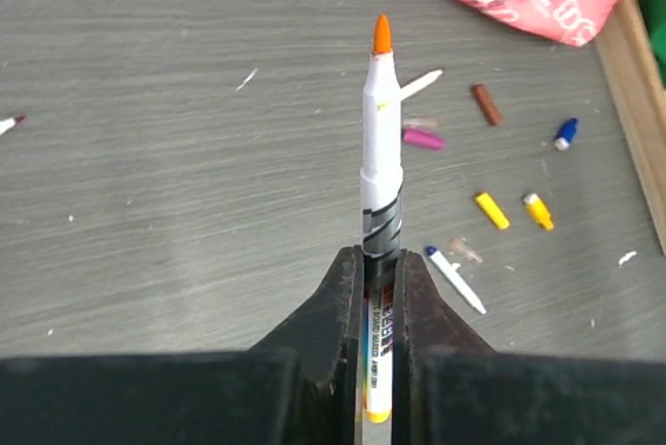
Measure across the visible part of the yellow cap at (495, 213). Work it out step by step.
Actual size ≈ 4.3 cm
Edges: (480, 194), (507, 228)
Size in the image = sqrt((507 - 480)^2 + (228 - 194)^2) = 43 px
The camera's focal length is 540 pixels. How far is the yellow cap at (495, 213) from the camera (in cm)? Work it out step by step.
Distance = focal length * actual size / size in the image = 540 * 4.3 / 43 = 54.0 cm
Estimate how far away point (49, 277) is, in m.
0.34
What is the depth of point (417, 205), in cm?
48.1
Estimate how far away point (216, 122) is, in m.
0.41
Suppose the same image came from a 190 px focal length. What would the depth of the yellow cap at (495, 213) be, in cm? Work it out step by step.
Distance = focal length * actual size / size in the image = 190 * 4.3 / 43 = 19.0 cm
